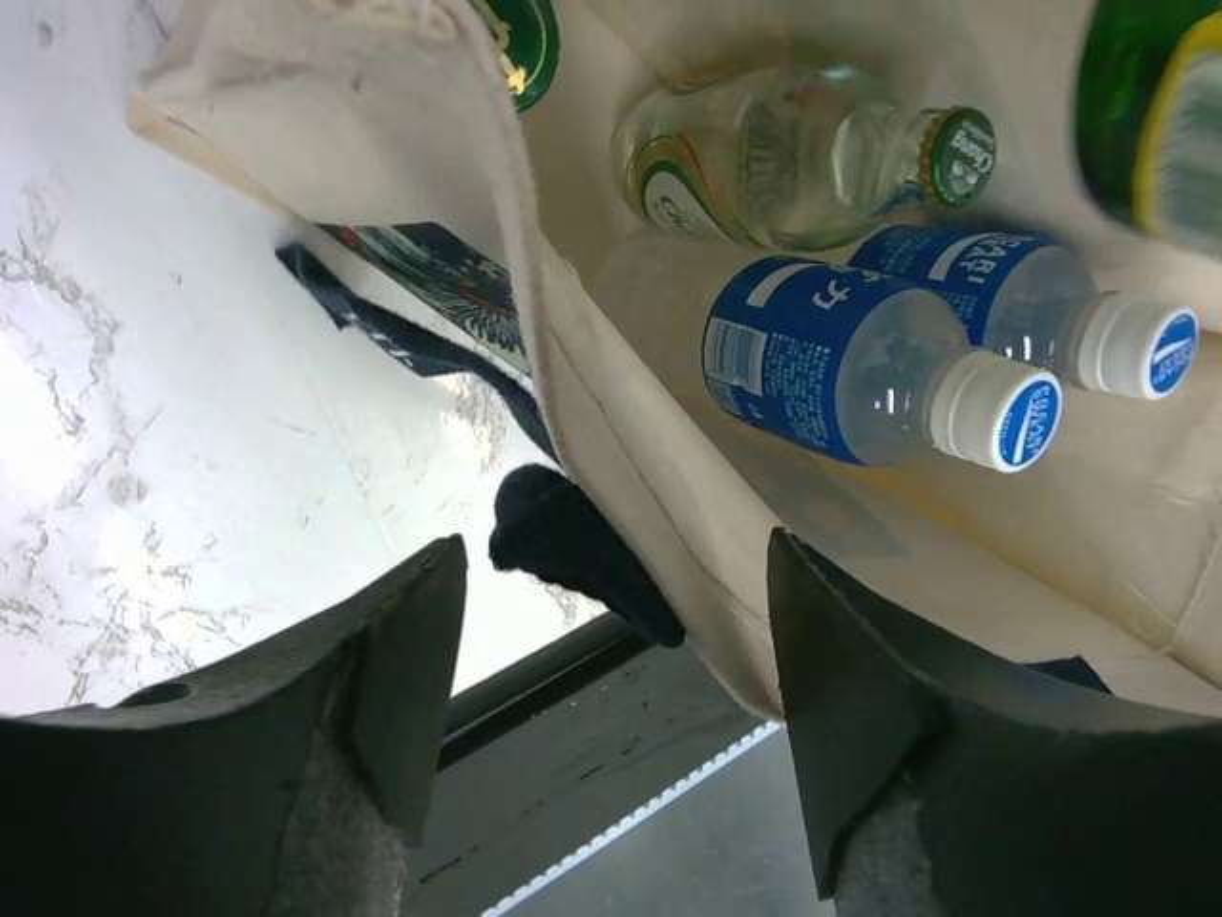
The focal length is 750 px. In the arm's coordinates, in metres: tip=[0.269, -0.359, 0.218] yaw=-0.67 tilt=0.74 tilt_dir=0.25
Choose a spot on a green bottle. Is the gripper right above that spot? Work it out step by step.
Green bottle: at (1152, 58)
Where the gripper would land: (384, 376)
Offset right in the image ≈ 0.155 m
Offset up in the image ≈ 0.102 m
Image right, in the arm's axes = (cos(yaw), sin(yaw)) = (cos(-0.67), sin(-0.67)) = (0.784, -0.621)
Image up, in the arm's axes = (-sin(yaw), cos(yaw)) = (0.621, 0.784)
Move = offset right × image right + offset up × image up = 0.155 × (0.784, -0.621) + 0.102 × (0.621, 0.784) = (0.185, -0.016) m
Goal = tip + move = (0.269, -0.359) + (0.185, -0.016) = (0.454, -0.375) m
Length of the move = √(0.185² + (-0.016)²) = 0.186 m
Lined up (within 0.02 m)? 0.186 ≥ 0.02, so no
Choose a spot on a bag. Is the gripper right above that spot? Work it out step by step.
Bag: at (1089, 545)
Where the gripper would land: (384, 376)
Offset right in the image ≈ 0.213 m
Offset up in the image ≈ -0.053 m
Image right, in the arm's axes = (cos(yaw), sin(yaw)) = (cos(-0.67), sin(-0.67)) = (0.784, -0.621)
Image up, in the arm's axes = (-sin(yaw), cos(yaw)) = (0.621, 0.784)
Move = offset right × image right + offset up × image up = 0.213 × (0.784, -0.621) + (-0.053) × (0.621, 0.784) = (0.134, -0.174) m
Goal = tip + move = (0.269, -0.359) + (0.134, -0.174) = (0.403, -0.533) m
Length of the move = √(0.134² + (-0.174)²) = 0.220 m
Lined up (within 0.02 m)? 0.220 ≥ 0.02, so no
